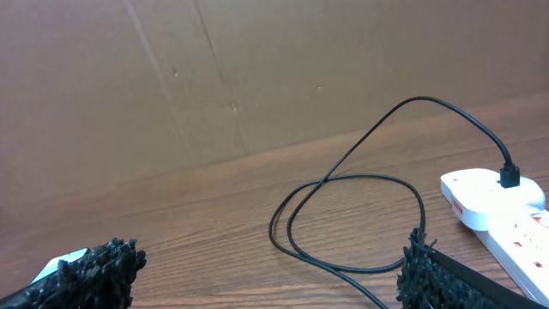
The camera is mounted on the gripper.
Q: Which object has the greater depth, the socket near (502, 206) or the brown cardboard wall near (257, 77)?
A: the brown cardboard wall
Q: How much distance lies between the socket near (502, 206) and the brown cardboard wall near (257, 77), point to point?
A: 47 centimeters
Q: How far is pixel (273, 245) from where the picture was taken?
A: 37 centimeters
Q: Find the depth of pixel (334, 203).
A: 41 centimeters
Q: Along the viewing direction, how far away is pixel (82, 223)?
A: 60 centimeters
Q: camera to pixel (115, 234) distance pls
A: 52 centimeters
